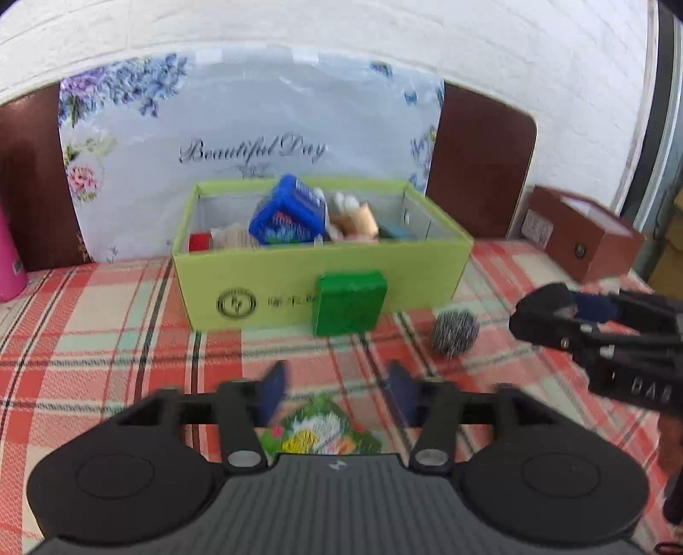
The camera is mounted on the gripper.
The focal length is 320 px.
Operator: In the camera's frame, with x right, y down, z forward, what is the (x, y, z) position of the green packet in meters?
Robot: (-0.012, 0.097, 0.205)
